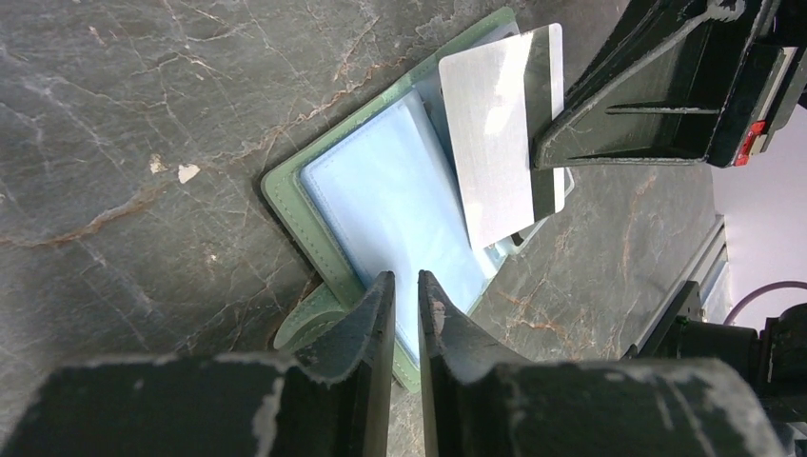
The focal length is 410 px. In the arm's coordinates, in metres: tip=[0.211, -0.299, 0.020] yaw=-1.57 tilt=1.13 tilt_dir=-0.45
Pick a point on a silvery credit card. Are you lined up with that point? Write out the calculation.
Silvery credit card: pixel (500, 143)
Going straight down, the gripper lands at: (379, 279)
Gap right in the picture ~ 0.042 m
Gap up in the picture ~ 0.055 m
Picture right, in the arm's axes = (cos(yaw), sin(yaw)) = (cos(-1.57), sin(-1.57)) = (0.001, -1.000)
Picture up, in the arm's axes = (-sin(yaw), cos(yaw)) = (1.000, 0.001)
Move = gap right * picture right + gap up * picture up = 0.042 * (0.001, -1.000) + 0.055 * (1.000, 0.001) = (0.055, -0.042) m
Target = tip + move = (0.211, -0.299) + (0.055, -0.042) = (0.266, -0.341) m
Distance to move = sqrt(0.055**2 + (-0.042)**2) = 0.069 m
Lined up (within 0.02 m)? 0.069 >= 0.02, so no
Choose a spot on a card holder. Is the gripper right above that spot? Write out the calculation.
Card holder: pixel (381, 206)
Going straight down, the gripper lands at: (379, 279)
Gap right in the picture ~ -0.007 m
Gap up in the picture ~ 0.027 m
Picture right, in the arm's axes = (cos(yaw), sin(yaw)) = (cos(-1.57), sin(-1.57)) = (0.001, -1.000)
Picture up, in the arm's axes = (-sin(yaw), cos(yaw)) = (1.000, 0.001)
Move = gap right * picture right + gap up * picture up = -0.007 * (0.001, -1.000) + 0.027 * (1.000, 0.001) = (0.027, 0.007) m
Target = tip + move = (0.211, -0.299) + (0.027, 0.007) = (0.238, -0.292) m
Distance to move = sqrt(0.027**2 + 0.007**2) = 0.028 m
Lined up (within 0.02 m)? 0.028 >= 0.02, so no
